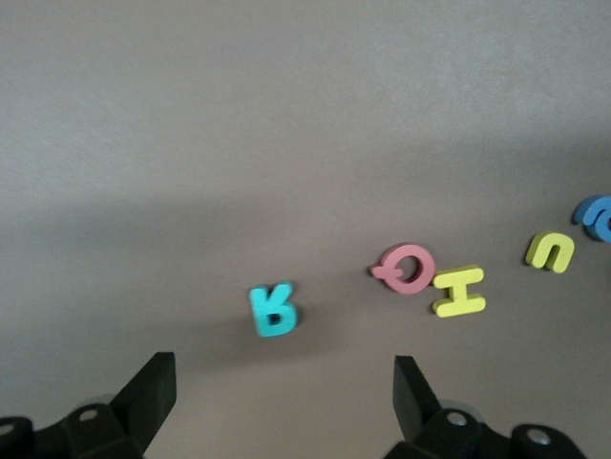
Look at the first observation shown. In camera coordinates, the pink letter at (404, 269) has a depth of 24 centimeters.
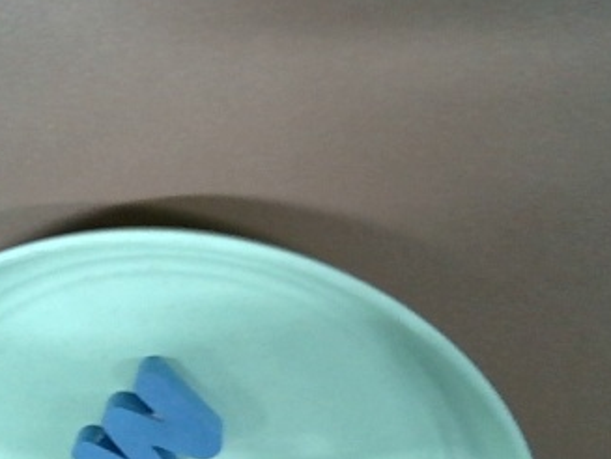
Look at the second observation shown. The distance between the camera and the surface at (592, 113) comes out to 18 centimeters.
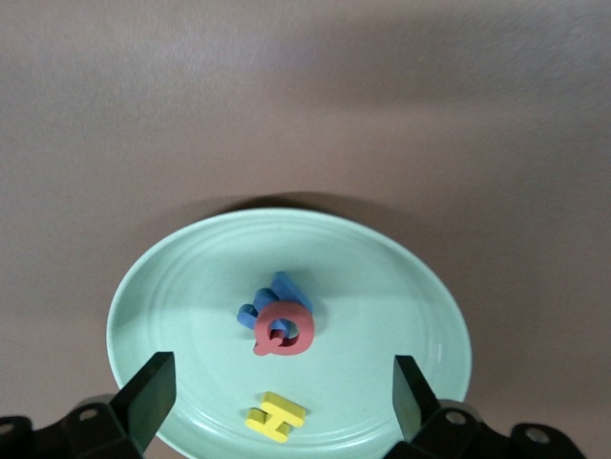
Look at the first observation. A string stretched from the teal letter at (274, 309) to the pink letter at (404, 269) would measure 9 centimeters.
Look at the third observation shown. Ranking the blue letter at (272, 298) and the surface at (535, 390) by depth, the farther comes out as the surface at (535, 390).
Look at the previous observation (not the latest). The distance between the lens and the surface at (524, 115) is 18 centimeters.
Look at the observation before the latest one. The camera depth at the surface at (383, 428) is 20 centimeters.
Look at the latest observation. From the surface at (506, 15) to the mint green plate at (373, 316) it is 16 centimeters.
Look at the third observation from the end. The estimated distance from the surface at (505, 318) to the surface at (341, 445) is 15 centimeters.
